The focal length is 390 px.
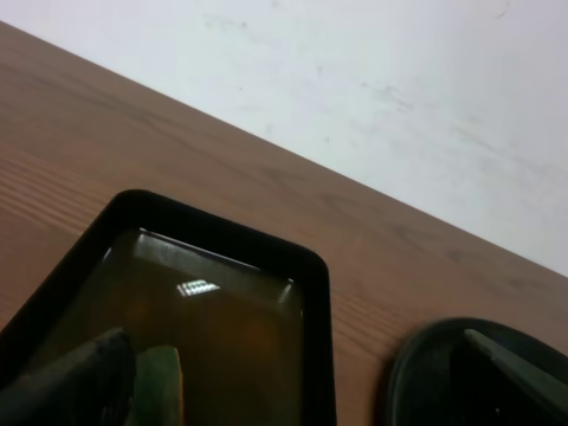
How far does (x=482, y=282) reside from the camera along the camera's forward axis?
53.1 centimetres

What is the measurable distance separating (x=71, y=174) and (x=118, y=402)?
334mm

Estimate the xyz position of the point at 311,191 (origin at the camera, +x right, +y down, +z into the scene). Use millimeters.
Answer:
(39, -30, 534)

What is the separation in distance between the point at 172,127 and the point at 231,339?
32.1 cm

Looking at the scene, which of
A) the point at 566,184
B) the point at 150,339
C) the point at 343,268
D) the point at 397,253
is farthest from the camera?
the point at 566,184

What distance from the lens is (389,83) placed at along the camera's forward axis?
0.530m

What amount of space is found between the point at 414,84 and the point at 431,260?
0.244m

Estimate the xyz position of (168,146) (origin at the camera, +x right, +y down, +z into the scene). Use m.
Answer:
(-0.140, -0.081, 0.471)

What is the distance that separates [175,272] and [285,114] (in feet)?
1.081

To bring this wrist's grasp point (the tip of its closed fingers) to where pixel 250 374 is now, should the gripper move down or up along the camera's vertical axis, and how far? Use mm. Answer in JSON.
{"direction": "down", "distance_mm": 81}

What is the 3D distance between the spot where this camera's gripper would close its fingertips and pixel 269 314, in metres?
0.234

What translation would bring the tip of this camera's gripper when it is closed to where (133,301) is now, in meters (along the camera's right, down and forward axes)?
(-0.111, 0.030, 0.186)

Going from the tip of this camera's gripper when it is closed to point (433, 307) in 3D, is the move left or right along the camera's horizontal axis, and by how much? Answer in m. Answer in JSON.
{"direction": "right", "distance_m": 0.169}

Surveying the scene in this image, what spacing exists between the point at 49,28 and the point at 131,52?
11.7 centimetres

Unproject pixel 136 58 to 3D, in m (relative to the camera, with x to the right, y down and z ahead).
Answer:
(-0.208, -0.218, 0.545)

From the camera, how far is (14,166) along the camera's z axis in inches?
13.66

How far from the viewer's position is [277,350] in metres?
0.298

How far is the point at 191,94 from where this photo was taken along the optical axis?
1.853 feet

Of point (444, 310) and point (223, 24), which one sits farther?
point (223, 24)

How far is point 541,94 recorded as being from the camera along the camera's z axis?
0.520m

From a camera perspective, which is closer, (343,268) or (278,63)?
(343,268)

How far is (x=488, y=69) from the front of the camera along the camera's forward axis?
0.509 m

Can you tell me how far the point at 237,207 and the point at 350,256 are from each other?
0.143 meters

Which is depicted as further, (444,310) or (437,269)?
(437,269)

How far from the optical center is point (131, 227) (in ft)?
1.068

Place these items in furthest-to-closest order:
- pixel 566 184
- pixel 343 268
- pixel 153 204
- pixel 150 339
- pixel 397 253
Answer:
pixel 566 184 > pixel 397 253 > pixel 343 268 > pixel 153 204 > pixel 150 339

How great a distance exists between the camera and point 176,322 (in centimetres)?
28.2
